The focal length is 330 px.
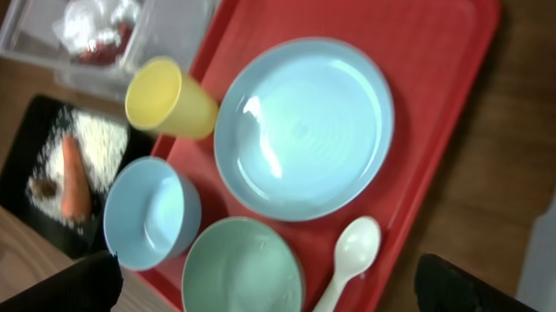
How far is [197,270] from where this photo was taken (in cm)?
30.5

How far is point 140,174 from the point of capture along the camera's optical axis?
36.4 centimetres

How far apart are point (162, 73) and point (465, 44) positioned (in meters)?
0.294

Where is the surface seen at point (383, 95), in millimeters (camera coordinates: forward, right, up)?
(295, 95, 55)

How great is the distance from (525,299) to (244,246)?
0.732 feet

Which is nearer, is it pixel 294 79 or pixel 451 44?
pixel 451 44

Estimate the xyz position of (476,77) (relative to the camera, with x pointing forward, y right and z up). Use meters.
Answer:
(0.283, 0.171, 0.068)

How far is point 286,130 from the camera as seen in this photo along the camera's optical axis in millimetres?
342

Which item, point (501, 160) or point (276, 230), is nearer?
point (501, 160)

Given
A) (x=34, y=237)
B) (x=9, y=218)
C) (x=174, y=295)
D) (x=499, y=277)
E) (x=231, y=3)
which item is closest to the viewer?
(x=499, y=277)

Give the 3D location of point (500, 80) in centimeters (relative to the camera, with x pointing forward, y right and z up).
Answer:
(27.5, 18.6, 6.4)

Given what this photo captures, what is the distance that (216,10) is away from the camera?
0.412 metres

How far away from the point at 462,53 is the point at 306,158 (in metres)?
0.168

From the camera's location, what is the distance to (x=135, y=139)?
39.7 centimetres

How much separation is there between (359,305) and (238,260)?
12.1 centimetres

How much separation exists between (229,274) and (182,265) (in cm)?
6.9

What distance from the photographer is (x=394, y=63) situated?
0.312 meters

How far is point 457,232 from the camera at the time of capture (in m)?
0.264

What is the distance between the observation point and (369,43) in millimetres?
327

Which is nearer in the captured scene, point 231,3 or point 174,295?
point 174,295

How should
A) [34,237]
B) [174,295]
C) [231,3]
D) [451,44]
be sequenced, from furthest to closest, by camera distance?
[34,237]
[231,3]
[174,295]
[451,44]

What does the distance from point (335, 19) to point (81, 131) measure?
41.3 cm

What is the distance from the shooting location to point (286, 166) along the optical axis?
13.12 inches
